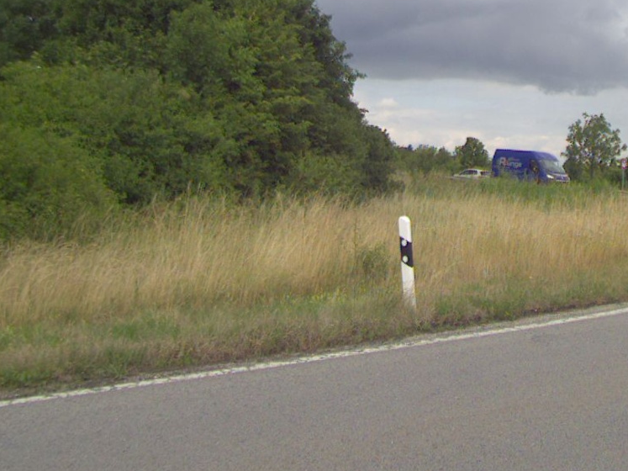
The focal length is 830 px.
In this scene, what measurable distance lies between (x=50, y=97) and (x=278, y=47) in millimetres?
8404

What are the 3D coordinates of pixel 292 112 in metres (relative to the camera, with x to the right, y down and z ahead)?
(-0.65, -3.72, 25.95)

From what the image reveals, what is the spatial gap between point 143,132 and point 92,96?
1633 mm

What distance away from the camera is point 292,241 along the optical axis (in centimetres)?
1157

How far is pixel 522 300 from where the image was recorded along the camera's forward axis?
9.09 metres

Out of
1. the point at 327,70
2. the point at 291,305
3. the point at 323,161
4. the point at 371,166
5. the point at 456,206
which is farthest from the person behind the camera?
the point at 327,70

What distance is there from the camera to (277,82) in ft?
83.1

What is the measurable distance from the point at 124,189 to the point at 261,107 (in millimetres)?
6155

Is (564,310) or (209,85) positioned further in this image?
(209,85)

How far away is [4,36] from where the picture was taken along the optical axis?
30.5 metres

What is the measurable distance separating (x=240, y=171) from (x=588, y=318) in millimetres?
14133

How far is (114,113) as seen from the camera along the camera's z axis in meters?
19.2

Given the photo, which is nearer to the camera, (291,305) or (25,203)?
(291,305)

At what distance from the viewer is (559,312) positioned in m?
8.73

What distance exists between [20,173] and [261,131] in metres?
9.23

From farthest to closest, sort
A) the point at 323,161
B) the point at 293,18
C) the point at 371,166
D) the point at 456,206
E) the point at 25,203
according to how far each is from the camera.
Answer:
1. the point at 371,166
2. the point at 293,18
3. the point at 323,161
4. the point at 456,206
5. the point at 25,203

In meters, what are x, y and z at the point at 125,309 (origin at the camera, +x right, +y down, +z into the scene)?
(-1.82, 0.68, 8.42)

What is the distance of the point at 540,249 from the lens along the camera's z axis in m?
14.4

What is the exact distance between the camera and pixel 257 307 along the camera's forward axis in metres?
8.49

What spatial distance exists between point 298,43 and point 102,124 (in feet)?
32.2

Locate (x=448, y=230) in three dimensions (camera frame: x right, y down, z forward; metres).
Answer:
(2.39, -0.09, 14.56)

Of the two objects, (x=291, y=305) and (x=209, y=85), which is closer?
(x=291, y=305)

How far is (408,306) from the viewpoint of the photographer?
8.32 m
